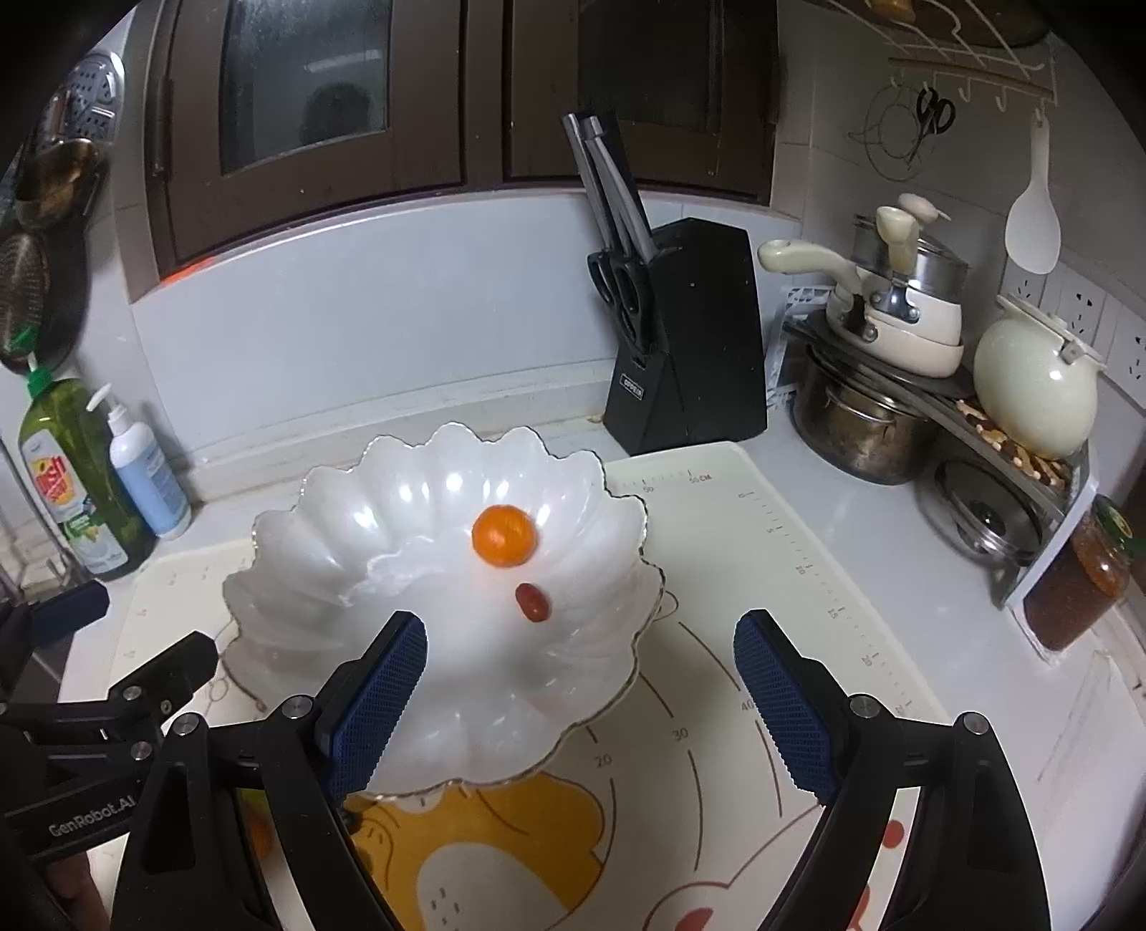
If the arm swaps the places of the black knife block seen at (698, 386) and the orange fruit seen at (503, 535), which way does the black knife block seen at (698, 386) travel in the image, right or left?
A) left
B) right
A
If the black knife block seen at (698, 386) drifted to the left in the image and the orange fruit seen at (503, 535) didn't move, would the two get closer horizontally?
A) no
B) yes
B
